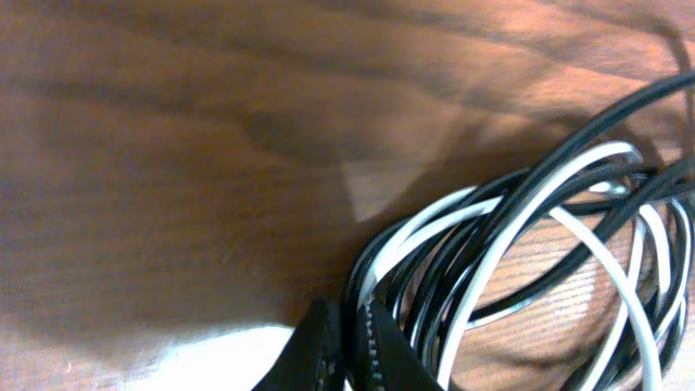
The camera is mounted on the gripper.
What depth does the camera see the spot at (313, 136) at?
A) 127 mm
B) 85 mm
B) 85 mm
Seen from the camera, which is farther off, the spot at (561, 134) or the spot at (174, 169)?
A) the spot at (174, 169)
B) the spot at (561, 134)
B) the spot at (561, 134)
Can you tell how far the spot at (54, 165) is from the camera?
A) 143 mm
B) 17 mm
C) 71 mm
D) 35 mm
C) 71 mm
